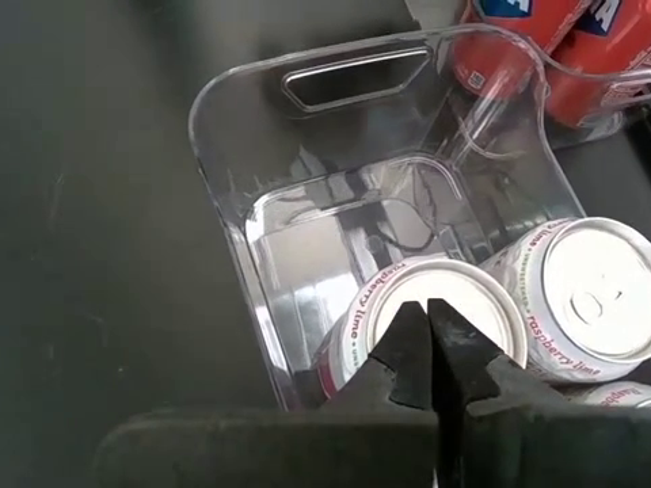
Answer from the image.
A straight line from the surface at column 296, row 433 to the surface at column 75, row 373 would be 253 millimeters long.
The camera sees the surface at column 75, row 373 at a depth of 246 millimeters.
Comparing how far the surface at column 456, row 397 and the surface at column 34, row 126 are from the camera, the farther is the surface at column 34, row 126.
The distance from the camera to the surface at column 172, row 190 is 286 millimeters.
